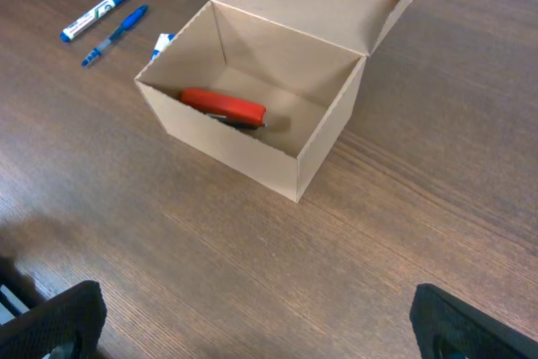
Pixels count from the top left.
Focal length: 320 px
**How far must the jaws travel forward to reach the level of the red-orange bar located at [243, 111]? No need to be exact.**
around 12 in

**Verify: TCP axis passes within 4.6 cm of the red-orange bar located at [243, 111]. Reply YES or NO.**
YES

